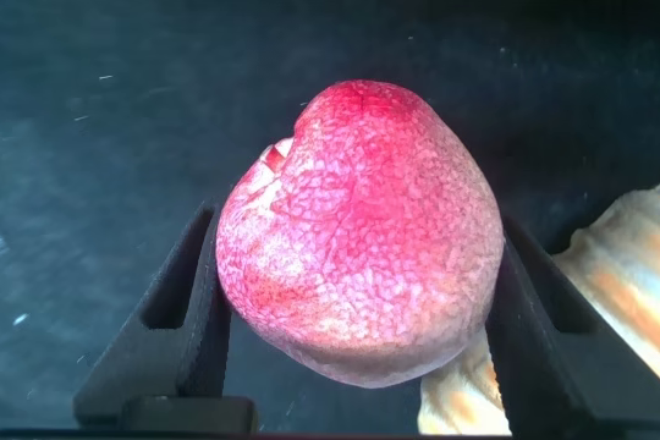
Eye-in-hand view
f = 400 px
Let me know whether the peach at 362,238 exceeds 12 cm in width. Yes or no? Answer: No
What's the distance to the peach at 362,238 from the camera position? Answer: About 7.8 cm
